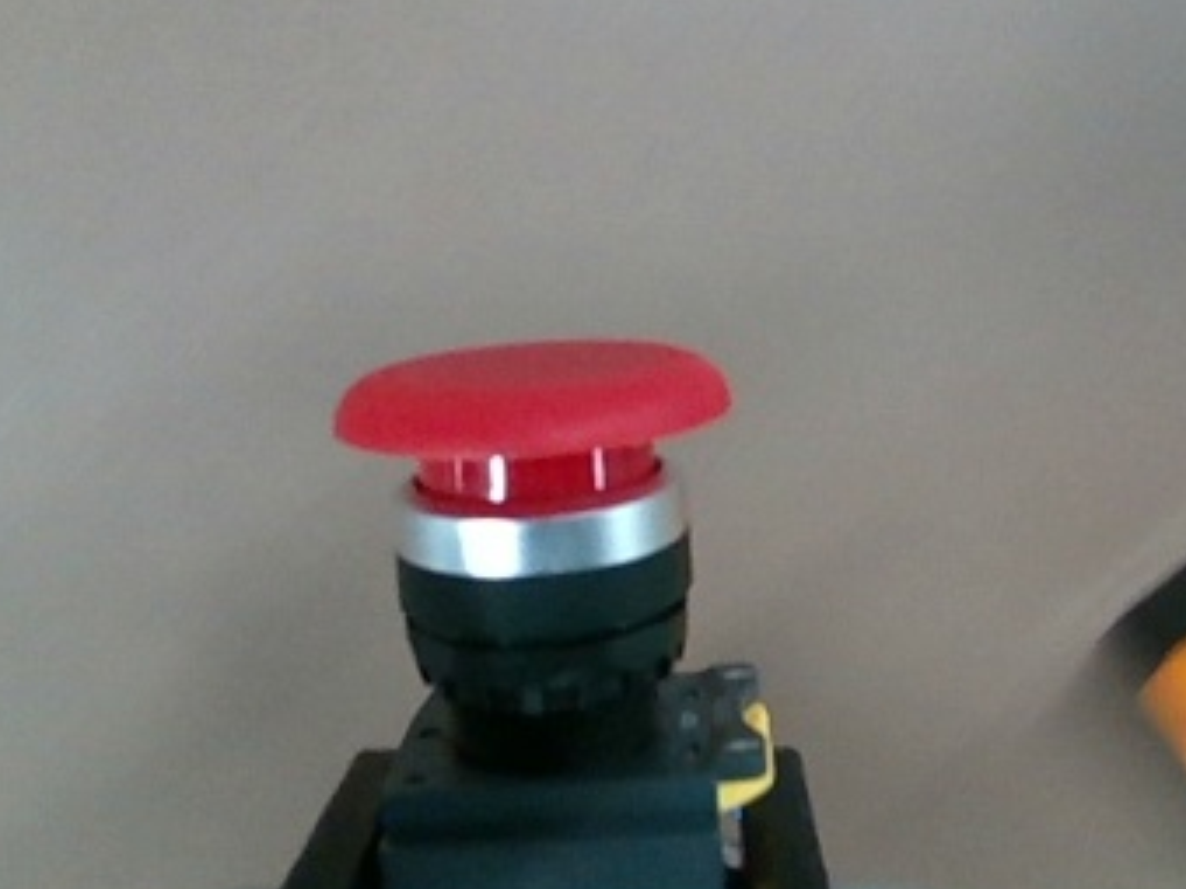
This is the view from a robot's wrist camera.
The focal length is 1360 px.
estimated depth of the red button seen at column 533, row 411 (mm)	132
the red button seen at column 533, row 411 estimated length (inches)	1.5
